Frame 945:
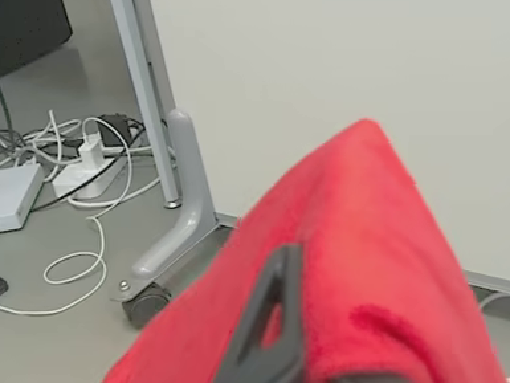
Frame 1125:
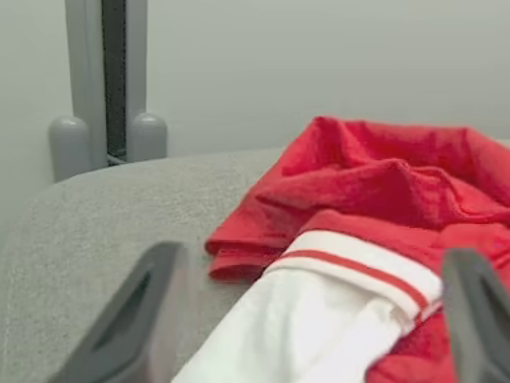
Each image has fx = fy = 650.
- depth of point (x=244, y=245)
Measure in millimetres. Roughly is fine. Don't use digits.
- three hundred thirteen millimetres
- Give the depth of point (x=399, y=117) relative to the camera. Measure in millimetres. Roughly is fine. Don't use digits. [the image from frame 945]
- seven hundred sixteen millimetres
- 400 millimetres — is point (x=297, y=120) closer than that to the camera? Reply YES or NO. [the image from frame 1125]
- NO
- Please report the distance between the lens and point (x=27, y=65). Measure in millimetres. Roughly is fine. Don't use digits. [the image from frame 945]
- two thousand one hundred sixty-five millimetres
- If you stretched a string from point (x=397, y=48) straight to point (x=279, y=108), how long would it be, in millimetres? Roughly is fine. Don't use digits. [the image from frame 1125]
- one hundred fifty-three millimetres
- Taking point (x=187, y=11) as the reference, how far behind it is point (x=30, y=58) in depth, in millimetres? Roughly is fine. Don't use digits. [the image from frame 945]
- one thousand three hundred eighty-one millimetres
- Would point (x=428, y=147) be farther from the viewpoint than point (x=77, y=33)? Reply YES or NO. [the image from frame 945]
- NO
